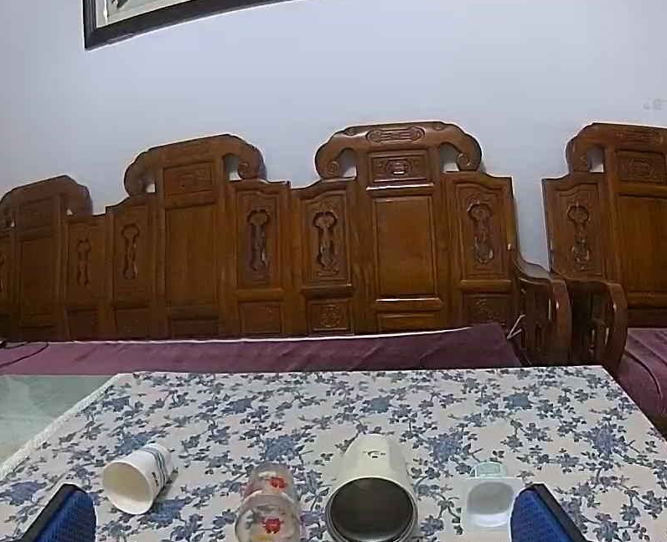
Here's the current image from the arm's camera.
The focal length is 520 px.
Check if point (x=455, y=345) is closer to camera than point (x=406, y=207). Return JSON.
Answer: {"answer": true}
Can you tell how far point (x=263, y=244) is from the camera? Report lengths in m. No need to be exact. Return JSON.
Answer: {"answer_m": 1.7}
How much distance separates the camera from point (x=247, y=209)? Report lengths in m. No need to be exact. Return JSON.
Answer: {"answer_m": 1.7}
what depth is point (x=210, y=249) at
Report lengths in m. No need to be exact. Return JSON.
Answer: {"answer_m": 1.7}
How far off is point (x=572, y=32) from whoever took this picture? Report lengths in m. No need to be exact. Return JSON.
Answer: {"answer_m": 1.5}
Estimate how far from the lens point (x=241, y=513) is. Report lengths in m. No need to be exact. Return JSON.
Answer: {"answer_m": 0.5}
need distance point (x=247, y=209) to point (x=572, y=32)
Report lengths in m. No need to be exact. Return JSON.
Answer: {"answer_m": 1.3}
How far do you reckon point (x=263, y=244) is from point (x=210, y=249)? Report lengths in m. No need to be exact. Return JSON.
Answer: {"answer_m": 0.2}
